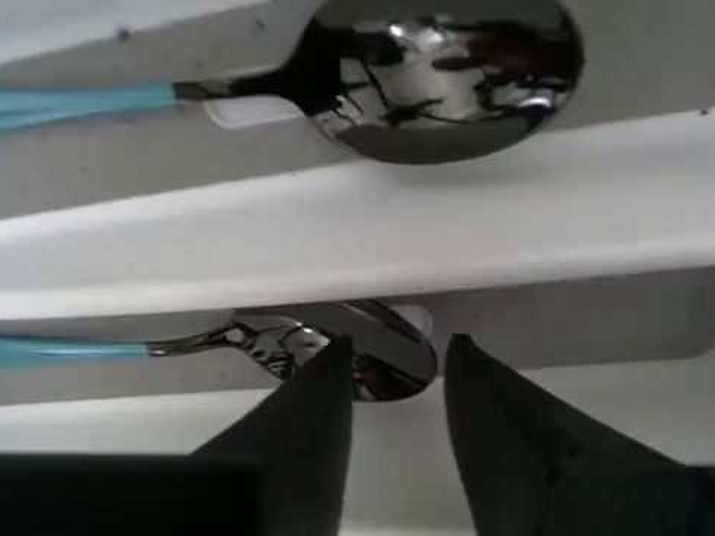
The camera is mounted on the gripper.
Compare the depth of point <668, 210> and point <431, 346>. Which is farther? point <431, 346>
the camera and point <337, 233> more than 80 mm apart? Yes
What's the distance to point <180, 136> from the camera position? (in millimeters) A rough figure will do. 107
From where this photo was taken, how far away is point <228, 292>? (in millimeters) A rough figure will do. 89
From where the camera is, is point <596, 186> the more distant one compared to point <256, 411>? Yes
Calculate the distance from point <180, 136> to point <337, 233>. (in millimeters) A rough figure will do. 42
